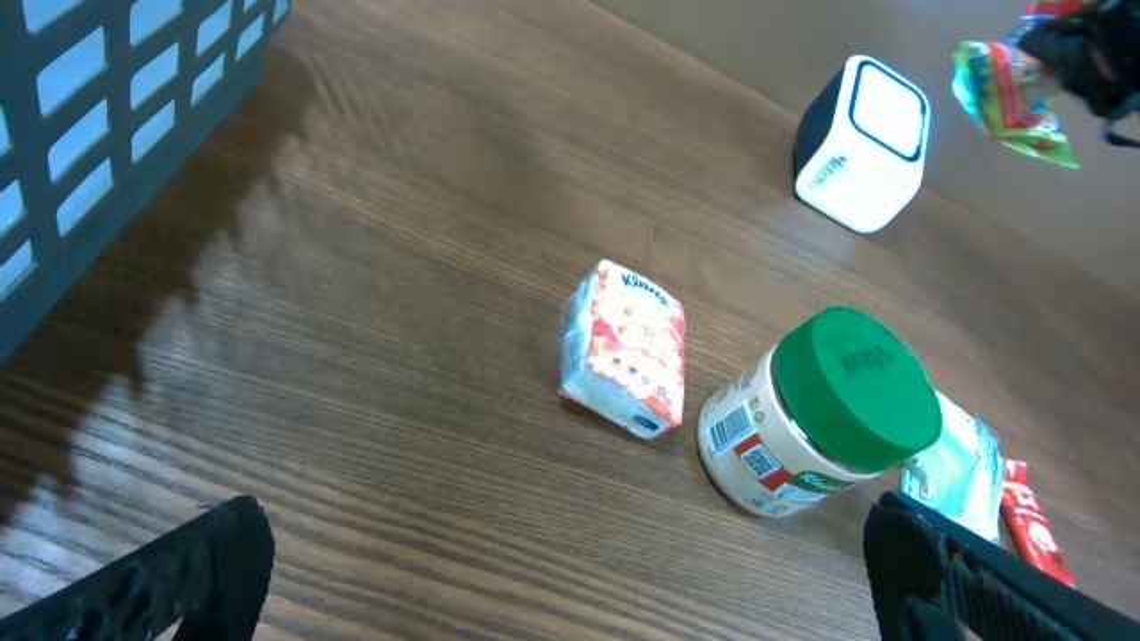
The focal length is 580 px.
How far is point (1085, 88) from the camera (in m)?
0.336
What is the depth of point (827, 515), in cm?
29.3
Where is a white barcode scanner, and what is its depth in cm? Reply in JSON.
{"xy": [864, 125], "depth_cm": 45.4}
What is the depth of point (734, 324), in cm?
35.1
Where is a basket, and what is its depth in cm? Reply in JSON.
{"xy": [129, 73], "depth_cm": 16.2}
